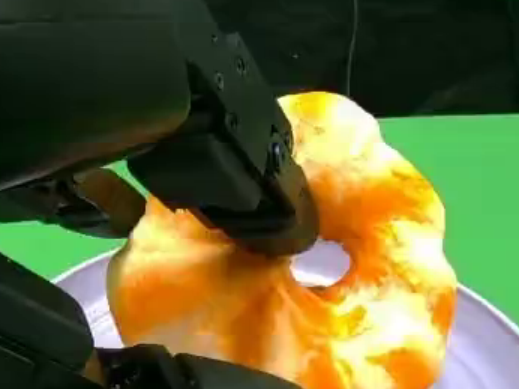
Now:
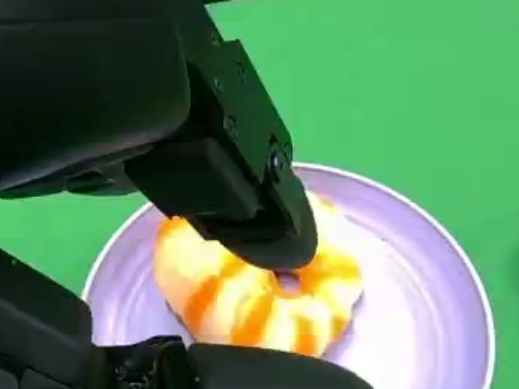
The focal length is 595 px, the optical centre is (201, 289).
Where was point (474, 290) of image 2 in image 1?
out of view
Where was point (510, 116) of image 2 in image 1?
out of view
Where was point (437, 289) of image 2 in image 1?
[489, 378]
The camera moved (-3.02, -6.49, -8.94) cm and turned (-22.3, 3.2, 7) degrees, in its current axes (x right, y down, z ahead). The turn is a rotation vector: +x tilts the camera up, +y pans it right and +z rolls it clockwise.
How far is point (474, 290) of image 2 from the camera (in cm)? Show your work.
Match in image 1: out of view, so can't triangulate
Depth by eye ≈ 29.0 cm
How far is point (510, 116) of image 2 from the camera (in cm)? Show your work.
Match in image 1: out of view, so can't triangulate
Depth by eye ≈ 38.4 cm
